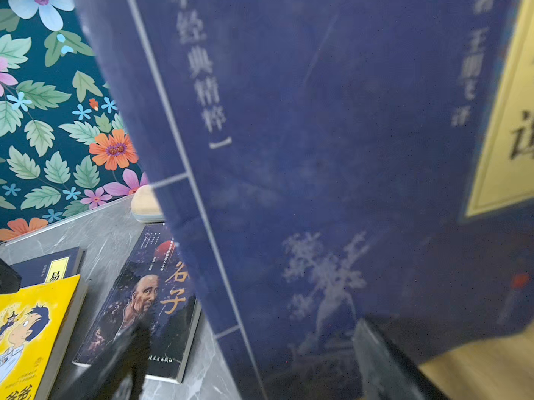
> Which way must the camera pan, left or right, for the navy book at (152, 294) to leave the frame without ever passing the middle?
Right.
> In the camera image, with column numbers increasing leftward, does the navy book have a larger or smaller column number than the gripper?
Larger.
